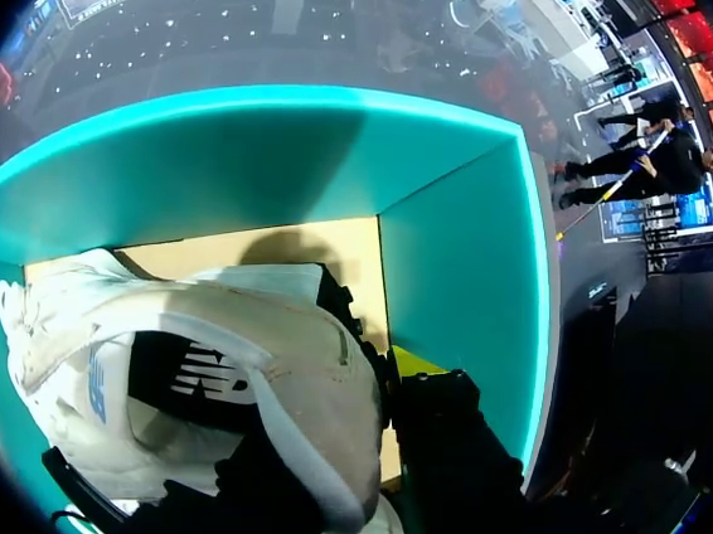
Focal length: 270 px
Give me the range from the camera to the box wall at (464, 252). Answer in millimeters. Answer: 114 mm
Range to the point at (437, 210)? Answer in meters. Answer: 0.129 m
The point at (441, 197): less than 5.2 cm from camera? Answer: no
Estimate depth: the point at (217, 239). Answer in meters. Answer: 0.165 m
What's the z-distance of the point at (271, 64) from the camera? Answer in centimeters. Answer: 18.4 cm
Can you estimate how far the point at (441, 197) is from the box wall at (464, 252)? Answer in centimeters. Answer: 3.0 cm
